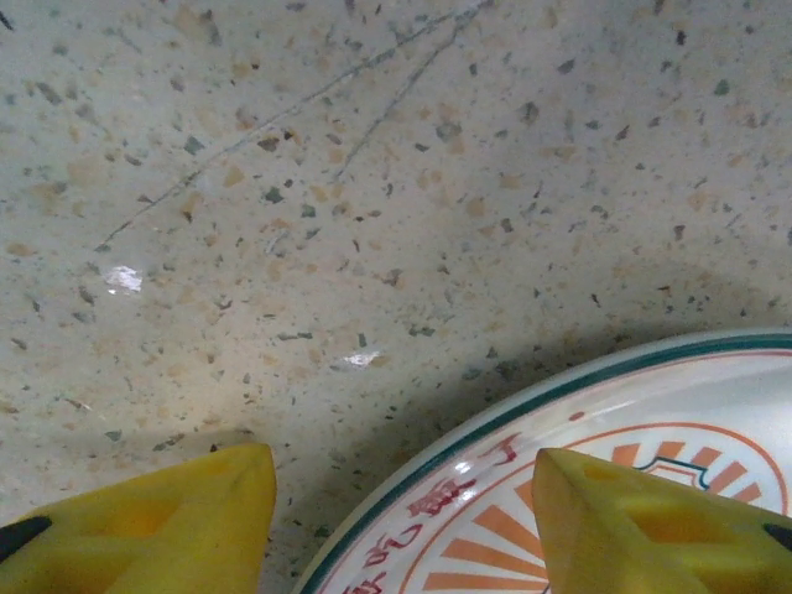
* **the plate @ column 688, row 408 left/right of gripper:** right
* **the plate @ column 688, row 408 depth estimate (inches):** 4
